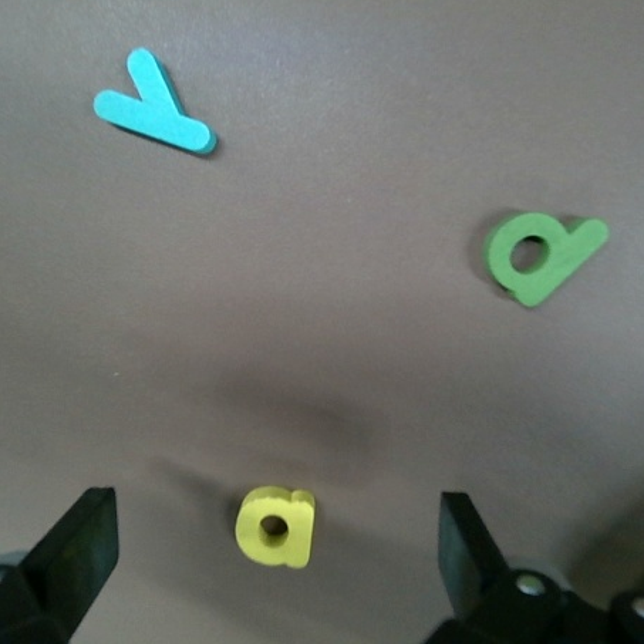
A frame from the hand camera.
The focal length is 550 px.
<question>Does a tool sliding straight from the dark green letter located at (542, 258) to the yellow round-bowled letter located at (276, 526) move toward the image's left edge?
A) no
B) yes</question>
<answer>B</answer>
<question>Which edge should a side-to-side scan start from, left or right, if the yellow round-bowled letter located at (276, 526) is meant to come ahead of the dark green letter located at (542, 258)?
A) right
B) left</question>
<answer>B</answer>
